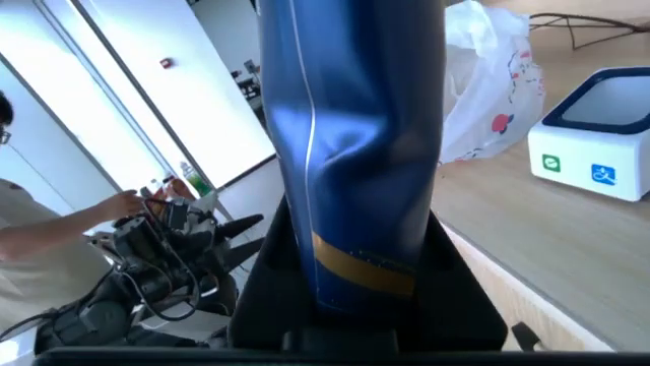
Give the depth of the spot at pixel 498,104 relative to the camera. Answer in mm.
396 mm

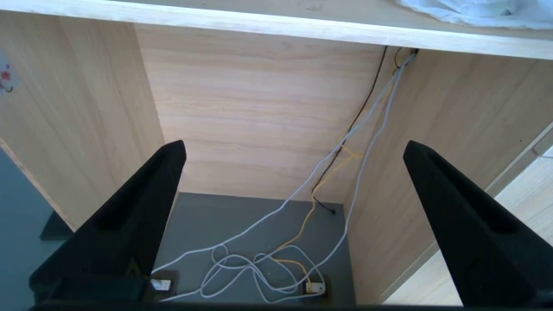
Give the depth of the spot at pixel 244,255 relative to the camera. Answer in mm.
1100 mm

